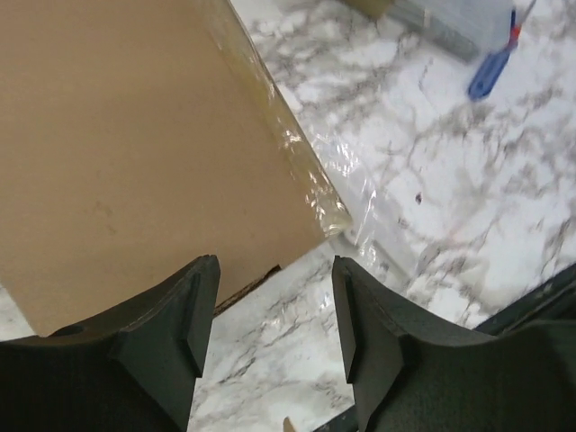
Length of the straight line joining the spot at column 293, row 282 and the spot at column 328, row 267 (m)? 0.033 m.
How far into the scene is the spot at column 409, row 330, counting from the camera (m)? 0.073 m.
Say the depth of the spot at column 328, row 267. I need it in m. 0.296 m.
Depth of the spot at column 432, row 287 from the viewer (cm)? 33.5 cm.
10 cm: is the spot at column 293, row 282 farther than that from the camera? Yes.
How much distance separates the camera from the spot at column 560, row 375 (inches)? 1.3 in.
